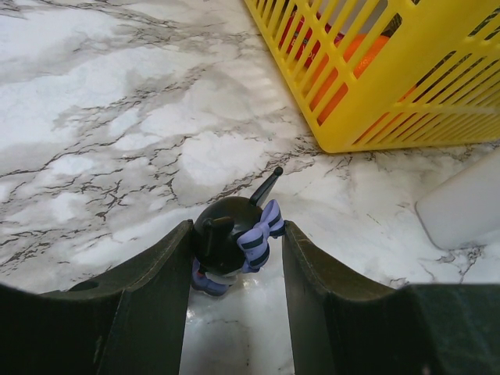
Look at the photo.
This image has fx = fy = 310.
Operator: how much do we shift the wrist sideways to center the fingers on the yellow basket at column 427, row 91
Round it.
Robot: The lateral offset of the yellow basket from the gripper fingertips is 0.12 m right.
Operator: What side-to-side motion aligns the claw with the white bottle at column 458, row 212? Round it.
Robot: For the fingers to line up with the white bottle at column 458, row 212, the hand should shift 0.16 m right.
Operator: how far till the fingertips are even with the white bottle at column 458, row 212
Round it.
Robot: Only counting the approach direction, the white bottle at column 458, row 212 is forward of the fingertip plane by 0.05 m.
Operator: How far does the hand have to reach forward to get level with the yellow basket? Round it.
Robot: To be level with the yellow basket, the gripper must still advance 0.09 m.
